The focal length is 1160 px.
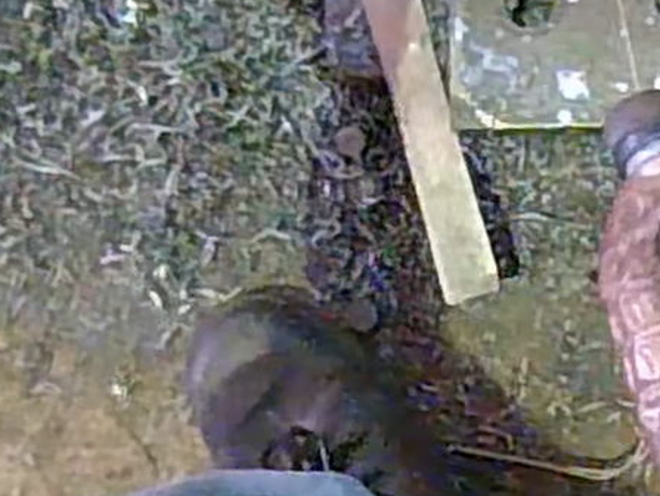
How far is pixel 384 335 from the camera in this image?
2.208ft

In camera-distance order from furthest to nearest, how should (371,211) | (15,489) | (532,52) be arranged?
(15,489) > (371,211) > (532,52)

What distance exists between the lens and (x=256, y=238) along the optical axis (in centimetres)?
69.9

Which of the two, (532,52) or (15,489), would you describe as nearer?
(532,52)

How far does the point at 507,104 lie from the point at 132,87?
24.9cm

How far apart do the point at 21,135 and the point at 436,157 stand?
0.266 meters

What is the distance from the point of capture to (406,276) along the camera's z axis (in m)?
0.669

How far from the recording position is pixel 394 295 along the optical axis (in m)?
0.671

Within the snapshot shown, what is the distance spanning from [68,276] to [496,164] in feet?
0.897

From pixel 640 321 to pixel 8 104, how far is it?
1.580ft

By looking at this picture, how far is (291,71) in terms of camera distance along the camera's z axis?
0.682m

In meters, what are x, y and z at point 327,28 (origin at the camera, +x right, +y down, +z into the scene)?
(-0.001, -0.123, 0.653)

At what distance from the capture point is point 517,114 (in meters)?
0.560

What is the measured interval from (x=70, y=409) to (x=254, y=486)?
0.268m

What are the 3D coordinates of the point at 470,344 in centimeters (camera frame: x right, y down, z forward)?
(8.0, 5.5, 66.3)

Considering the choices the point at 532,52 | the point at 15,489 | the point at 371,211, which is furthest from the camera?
the point at 15,489

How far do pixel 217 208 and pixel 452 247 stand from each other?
162 mm

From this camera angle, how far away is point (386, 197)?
0.667 meters

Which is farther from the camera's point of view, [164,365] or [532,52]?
[164,365]

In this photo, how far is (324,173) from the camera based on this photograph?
2.226ft

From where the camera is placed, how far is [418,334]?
0.668m

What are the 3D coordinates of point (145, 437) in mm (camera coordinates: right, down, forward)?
(-109, 113, 725)
